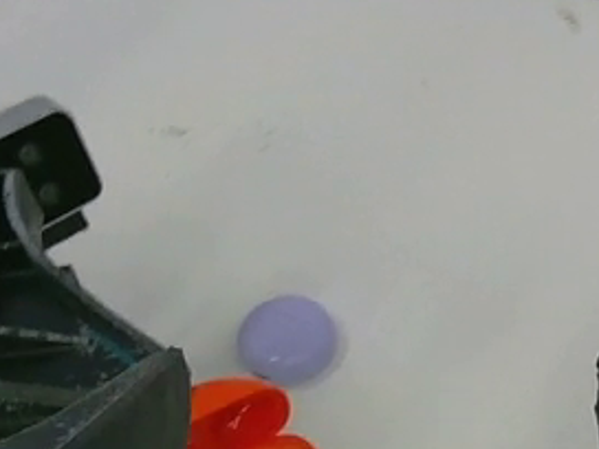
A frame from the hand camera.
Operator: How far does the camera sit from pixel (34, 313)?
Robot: I'd say 25.8cm.
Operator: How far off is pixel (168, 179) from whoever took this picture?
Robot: About 55.9cm from the camera.
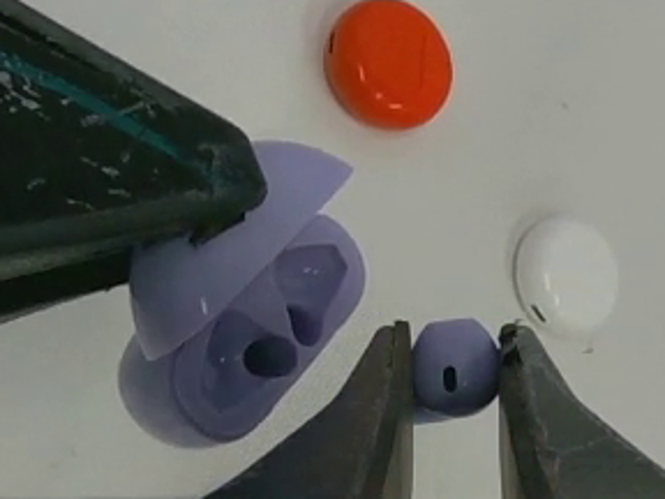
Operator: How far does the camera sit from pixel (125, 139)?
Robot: I'd say 12.5cm.
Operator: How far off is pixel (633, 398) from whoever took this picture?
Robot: About 37.7cm from the camera.
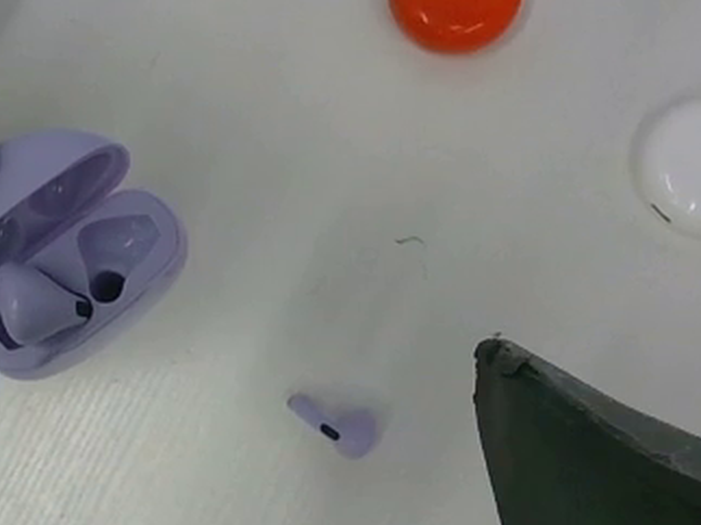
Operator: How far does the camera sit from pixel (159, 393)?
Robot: I'd say 30.5cm.
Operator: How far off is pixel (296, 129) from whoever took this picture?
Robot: About 32.4cm from the camera.
